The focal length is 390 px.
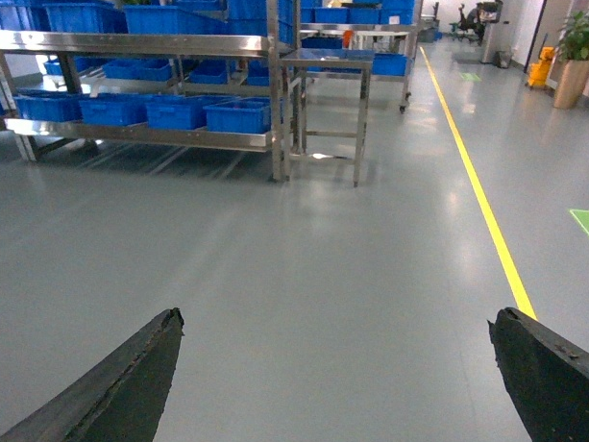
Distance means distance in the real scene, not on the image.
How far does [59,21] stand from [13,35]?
13.55 inches

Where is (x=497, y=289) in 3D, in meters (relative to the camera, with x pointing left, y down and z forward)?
(-0.866, 0.295, 1.623)

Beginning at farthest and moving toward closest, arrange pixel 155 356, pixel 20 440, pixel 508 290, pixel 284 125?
1. pixel 284 125
2. pixel 508 290
3. pixel 155 356
4. pixel 20 440

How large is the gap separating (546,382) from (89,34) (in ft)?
9.039

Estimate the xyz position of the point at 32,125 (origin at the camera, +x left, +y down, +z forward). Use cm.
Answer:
(179.5, -65.4, 266.8)

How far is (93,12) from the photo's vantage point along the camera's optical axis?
223.4cm

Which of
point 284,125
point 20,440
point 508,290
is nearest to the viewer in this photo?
point 20,440

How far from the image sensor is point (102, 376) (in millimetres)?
72

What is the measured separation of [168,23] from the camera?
2.208 meters

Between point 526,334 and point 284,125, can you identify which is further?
point 284,125

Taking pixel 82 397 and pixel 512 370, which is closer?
pixel 82 397

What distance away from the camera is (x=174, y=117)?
2.490 meters

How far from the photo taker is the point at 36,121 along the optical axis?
2.651 metres

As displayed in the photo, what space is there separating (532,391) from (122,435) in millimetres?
85

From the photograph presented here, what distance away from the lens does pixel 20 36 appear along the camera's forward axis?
239.0cm

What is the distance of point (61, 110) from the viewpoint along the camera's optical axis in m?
2.583

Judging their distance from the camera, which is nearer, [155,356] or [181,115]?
[155,356]

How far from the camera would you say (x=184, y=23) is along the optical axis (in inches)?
89.61

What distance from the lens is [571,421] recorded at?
0.239 feet

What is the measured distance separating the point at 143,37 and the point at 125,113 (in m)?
0.540

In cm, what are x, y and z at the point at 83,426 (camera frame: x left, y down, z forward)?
(3.4, 3.3, 6.2)

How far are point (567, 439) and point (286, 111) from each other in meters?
2.464
